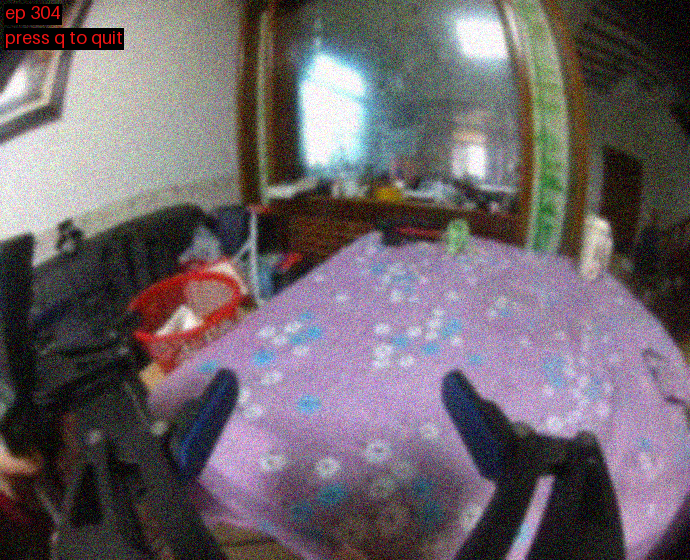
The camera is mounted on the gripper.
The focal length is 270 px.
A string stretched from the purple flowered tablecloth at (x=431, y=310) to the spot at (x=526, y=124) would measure 0.903m.
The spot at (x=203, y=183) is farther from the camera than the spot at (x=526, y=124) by 0.780m.
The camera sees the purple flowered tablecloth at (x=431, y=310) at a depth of 0.405m.
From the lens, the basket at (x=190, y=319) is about 0.425m away.
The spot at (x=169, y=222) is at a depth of 1.109m.
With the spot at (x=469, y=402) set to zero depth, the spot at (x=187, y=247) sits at 1.084m.
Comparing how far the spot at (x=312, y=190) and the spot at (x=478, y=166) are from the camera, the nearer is the spot at (x=478, y=166).
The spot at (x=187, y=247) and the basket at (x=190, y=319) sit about 0.940m from each other.
